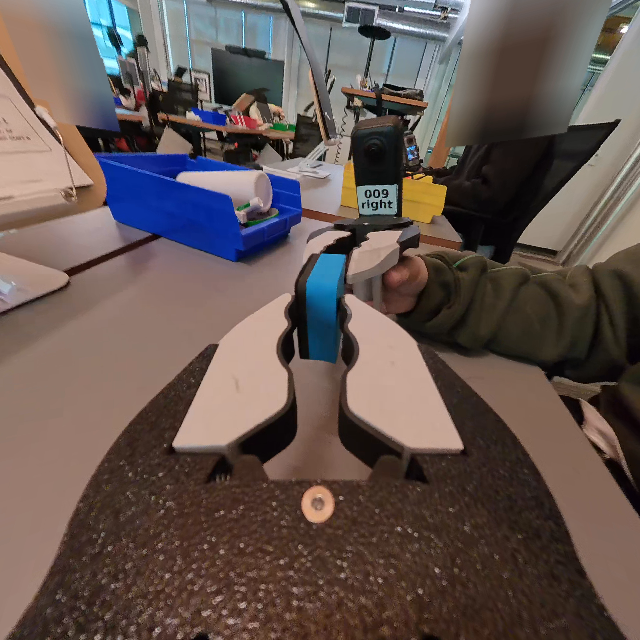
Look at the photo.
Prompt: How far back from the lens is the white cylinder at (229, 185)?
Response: 0.495 metres

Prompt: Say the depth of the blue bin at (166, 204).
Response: 0.412 metres

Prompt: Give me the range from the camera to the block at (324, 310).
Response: 0.131 metres

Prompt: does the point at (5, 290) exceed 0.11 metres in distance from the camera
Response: yes

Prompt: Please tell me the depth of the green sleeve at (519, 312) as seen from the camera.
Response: 0.312 metres

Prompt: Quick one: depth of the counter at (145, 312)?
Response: 0.299 metres

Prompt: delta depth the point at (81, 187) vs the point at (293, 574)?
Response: 0.246 metres

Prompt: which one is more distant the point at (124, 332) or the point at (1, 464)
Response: the point at (124, 332)

